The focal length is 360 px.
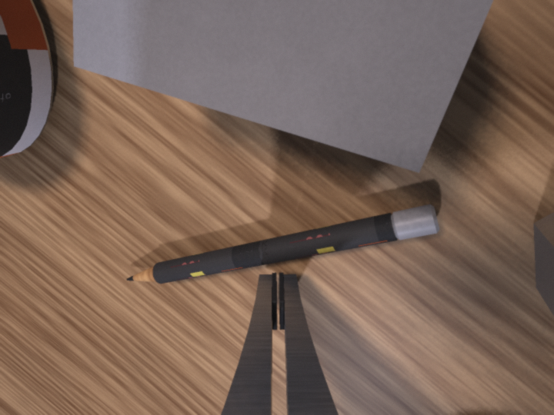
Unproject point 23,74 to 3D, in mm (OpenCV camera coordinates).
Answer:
(-88, -46, 124)

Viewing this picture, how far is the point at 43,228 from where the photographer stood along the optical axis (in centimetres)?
17.3

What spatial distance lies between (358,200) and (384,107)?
58 millimetres

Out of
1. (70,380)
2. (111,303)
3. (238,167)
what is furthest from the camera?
(70,380)

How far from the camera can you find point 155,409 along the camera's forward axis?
19.8 centimetres

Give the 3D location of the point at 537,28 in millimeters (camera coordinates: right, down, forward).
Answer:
(66, -45, 91)

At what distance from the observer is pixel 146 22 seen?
7.4 centimetres

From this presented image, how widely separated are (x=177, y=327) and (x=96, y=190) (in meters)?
0.072

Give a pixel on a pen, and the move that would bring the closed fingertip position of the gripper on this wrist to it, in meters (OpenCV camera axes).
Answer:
(298, 245), offset (0.007, -0.016, -0.010)

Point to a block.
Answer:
(295,62)

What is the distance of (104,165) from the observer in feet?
0.486

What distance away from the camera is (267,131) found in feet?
0.400

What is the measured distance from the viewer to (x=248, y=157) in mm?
128

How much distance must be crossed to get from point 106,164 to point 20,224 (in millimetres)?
69

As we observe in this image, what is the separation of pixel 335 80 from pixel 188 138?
0.257ft

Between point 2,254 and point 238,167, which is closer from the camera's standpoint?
point 238,167

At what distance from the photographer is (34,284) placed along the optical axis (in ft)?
0.627

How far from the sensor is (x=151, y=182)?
0.144 m

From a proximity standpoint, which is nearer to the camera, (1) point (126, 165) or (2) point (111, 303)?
(1) point (126, 165)
